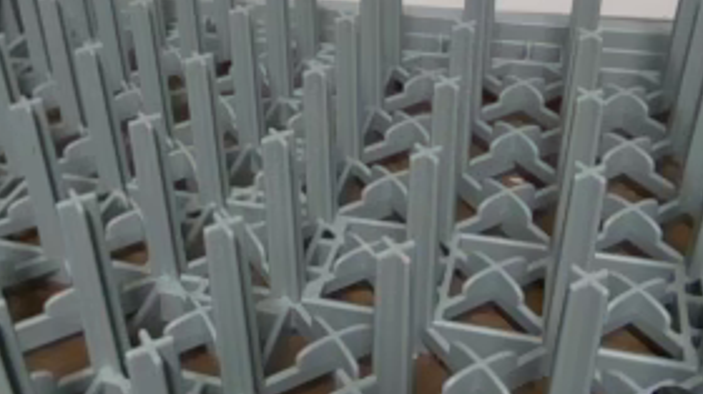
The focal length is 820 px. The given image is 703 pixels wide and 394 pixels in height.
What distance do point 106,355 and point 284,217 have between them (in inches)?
3.20

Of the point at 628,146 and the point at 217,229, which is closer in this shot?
the point at 217,229

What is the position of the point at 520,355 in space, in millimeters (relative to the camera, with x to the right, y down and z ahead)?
(60, 57, 308)

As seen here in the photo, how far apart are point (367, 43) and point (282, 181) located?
16.3 cm

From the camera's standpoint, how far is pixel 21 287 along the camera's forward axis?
350mm

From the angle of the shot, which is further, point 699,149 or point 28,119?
point 699,149

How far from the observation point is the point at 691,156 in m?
0.381

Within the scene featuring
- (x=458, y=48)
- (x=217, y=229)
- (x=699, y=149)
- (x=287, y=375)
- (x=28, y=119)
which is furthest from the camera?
(x=458, y=48)

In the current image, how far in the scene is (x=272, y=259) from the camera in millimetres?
314

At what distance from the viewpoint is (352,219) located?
1.218 ft

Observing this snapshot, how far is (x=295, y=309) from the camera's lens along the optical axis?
321 millimetres

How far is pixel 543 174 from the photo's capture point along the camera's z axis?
0.403 m

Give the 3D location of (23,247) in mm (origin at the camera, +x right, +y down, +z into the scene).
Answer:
(-148, 23, 358)

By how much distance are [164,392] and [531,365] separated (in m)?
0.145

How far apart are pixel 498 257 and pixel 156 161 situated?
0.479 feet

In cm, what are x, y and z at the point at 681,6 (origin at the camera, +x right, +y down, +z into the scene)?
(17.4, -10.2, 44.7)

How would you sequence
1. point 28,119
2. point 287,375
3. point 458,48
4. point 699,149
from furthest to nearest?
point 458,48
point 699,149
point 28,119
point 287,375

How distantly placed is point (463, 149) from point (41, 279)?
0.667 feet

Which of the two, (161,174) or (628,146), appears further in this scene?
(628,146)

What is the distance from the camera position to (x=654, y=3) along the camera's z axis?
0.578m

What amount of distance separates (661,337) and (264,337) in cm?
14.7

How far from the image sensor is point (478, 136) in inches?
17.35

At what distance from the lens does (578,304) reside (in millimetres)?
228
